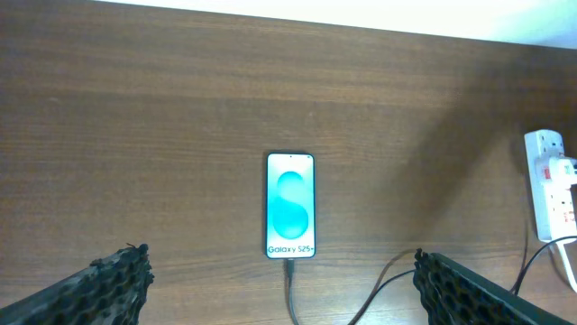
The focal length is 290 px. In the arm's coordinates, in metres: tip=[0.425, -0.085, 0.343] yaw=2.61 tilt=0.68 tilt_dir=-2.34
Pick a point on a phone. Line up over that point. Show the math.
Phone: pixel (291, 238)
Going straight down, the gripper lands at: (242, 231)
Offset right in the picture ≈ 0.073 m
Offset up in the picture ≈ -0.009 m
Picture right, in the arm's axes = (cos(yaw), sin(yaw)) = (cos(2.61), sin(2.61)) = (-0.862, 0.507)
Picture up, in the arm's axes = (-sin(yaw), cos(yaw)) = (-0.507, -0.862)
Move = offset right × picture right + offset up × picture up = 0.073 × (-0.862, 0.507) + (-0.009) × (-0.507, -0.862) = (-0.058, 0.045) m
Goal = tip + move = (0.425, -0.085) + (-0.058, 0.045) = (0.367, -0.040) m
Length of the move = √((-0.058)² + 0.045²) = 0.073 m
Lined up before the move (within 0.02 m)? 0.073 ≥ 0.02, so no
